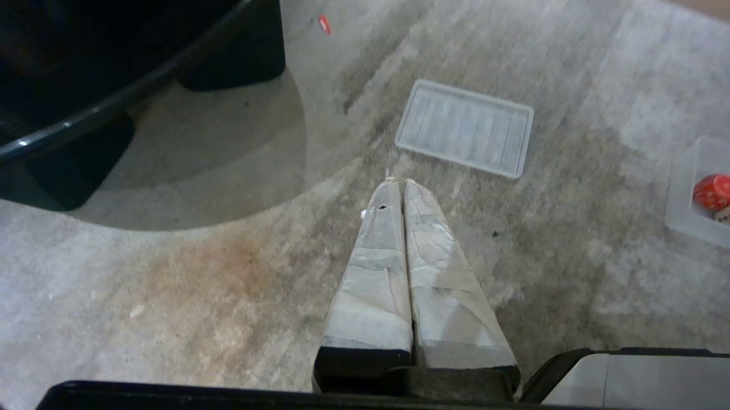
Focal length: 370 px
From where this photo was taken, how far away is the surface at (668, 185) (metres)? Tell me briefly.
I'd estimate 0.732 meters.
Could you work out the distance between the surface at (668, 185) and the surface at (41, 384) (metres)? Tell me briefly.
The distance is about 1.220 meters.
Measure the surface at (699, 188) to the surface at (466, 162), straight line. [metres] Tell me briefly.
Around 0.440 meters.
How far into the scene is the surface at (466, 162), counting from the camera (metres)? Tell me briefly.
Maybe 0.765 meters.
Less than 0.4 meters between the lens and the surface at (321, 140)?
no
